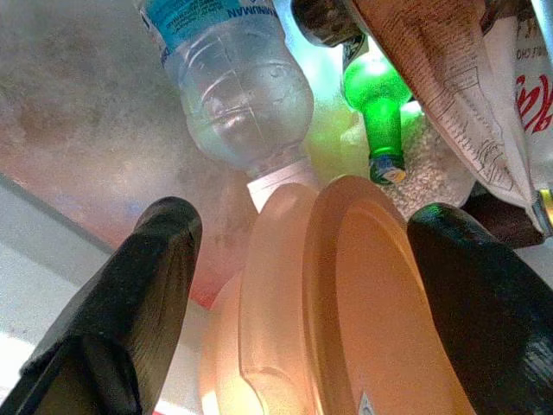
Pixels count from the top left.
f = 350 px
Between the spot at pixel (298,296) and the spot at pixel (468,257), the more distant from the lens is the spot at pixel (298,296).
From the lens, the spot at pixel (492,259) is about 0.069 meters away.
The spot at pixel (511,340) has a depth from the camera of 0.061 meters.
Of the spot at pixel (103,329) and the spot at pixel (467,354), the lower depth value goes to the spot at pixel (103,329).
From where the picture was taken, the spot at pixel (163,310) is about 0.071 meters away.
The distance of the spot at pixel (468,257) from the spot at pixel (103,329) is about 0.070 meters.
